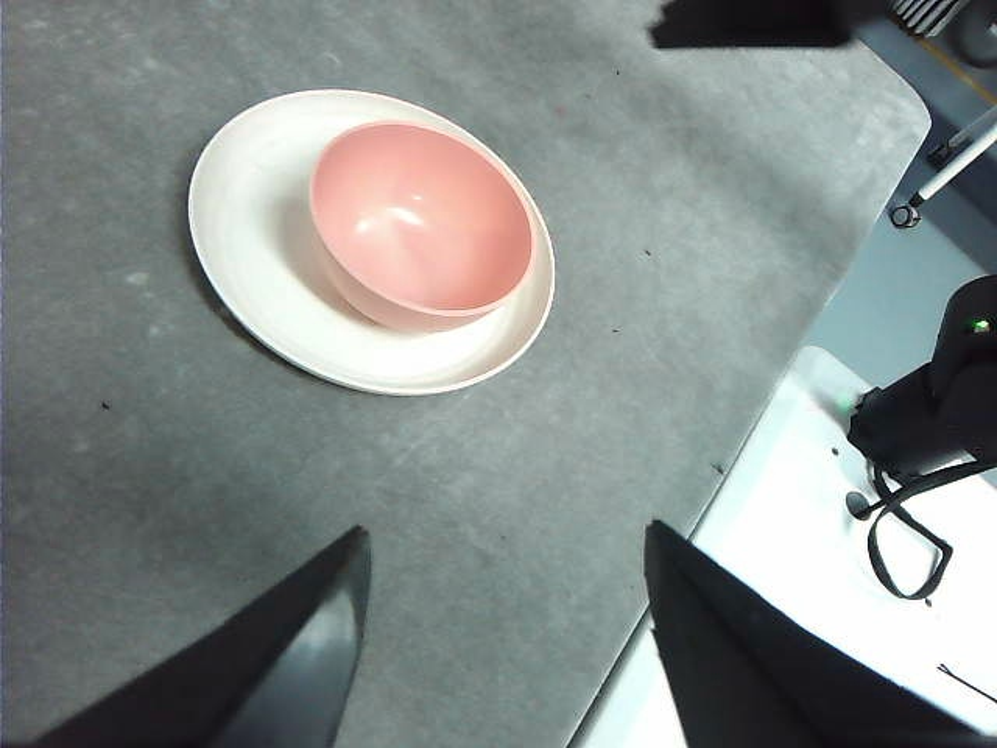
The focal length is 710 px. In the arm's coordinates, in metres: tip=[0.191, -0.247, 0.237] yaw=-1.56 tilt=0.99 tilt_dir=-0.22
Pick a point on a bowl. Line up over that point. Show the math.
Bowl: pixel (422, 218)
Where the gripper would land: (341, 726)
Error right in the picture ≈ 0.009 m
Error up in the picture ≈ 0.269 m
Picture right, in the arm's axes = (cos(yaw), sin(yaw)) = (cos(-1.56), sin(-1.56)) = (0.011, -1.000)
Picture up, in the arm's axes = (-sin(yaw), cos(yaw)) = (1.000, 0.011)
Move = error right × picture right + error up × picture up = 0.009 × (0.011, -1.000) + 0.269 × (1.000, 0.011) = (0.269, -0.006) m
Goal = tip + move = (0.191, -0.247) + (0.269, -0.006) = (0.460, -0.253) m
Distance to move = √(0.269² + (-0.006)²) = 0.269 m
Lined up to begin with (within 0.02 m)? 0.269 ≥ 0.02, so no
